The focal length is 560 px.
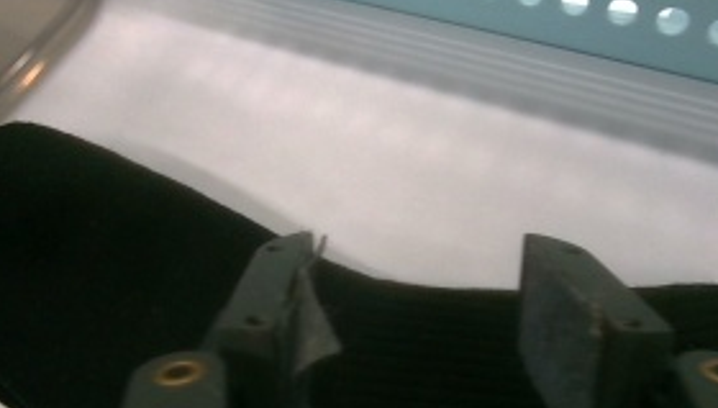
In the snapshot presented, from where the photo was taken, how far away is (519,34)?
8.09 inches

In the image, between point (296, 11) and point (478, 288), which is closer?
point (478, 288)

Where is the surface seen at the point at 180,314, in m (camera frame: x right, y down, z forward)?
(-0.051, 0.032, 0.160)

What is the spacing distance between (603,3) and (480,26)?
0.05 meters

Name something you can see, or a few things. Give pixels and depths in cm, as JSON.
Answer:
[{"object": "sock", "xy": [57, 250], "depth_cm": 17.2}]

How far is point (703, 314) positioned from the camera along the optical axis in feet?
0.40

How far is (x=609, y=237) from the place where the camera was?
163 mm

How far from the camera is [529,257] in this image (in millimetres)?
94

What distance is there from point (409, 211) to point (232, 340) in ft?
0.38

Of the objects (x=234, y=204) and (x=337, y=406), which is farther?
(x=234, y=204)

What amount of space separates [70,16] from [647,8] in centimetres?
23.8

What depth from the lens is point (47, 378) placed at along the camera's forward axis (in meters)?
0.16

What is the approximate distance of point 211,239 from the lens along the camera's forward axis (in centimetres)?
17.1

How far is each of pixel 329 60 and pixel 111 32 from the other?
0.11 meters

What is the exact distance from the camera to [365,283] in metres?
0.16

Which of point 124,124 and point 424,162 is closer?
point 424,162

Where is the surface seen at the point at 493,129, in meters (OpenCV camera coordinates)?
(0.046, -0.025, 0.190)

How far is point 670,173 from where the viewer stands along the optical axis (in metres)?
0.17
